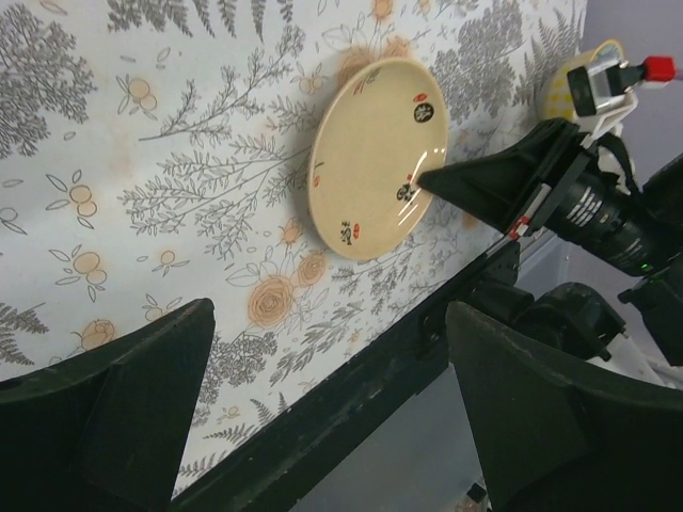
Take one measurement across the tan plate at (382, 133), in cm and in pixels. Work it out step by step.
Physical size ≈ 15.1 cm
Opposite edges: (343, 255), (410, 60)
Size in pixels = √((410 - 343)² + (255 - 60)²) = 206 px
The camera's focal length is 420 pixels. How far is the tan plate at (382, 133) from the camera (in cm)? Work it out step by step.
Distance = focal length · physical size / size in pixels = 420 · 15.1 / 206 = 30.8 cm
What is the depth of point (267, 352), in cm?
32.5
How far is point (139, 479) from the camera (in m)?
0.094
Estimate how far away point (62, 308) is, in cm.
22.0
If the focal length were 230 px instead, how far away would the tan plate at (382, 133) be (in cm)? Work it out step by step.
Distance = focal length · physical size / size in pixels = 230 · 15.1 / 206 = 16.9 cm
